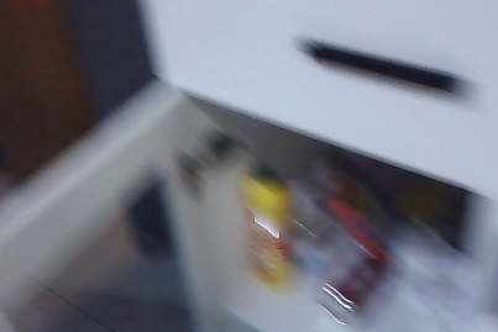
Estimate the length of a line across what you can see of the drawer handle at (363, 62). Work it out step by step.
Real size ≈ 14.8 cm
Edge pixels: (302, 47), (463, 87)
Size in pixels = sqrt((463 - 302)^2 + (87 - 47)^2) = 166 px
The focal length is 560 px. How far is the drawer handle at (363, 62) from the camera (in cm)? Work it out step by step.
Depth = focal length * real size / size in pixels = 560 * 14.8 / 166 = 49.9 cm
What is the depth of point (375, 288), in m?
0.933
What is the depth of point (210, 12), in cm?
57.6
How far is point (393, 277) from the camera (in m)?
0.963
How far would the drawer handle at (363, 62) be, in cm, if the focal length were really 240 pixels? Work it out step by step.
Depth = focal length * real size / size in pixels = 240 * 14.8 / 166 = 21.4 cm
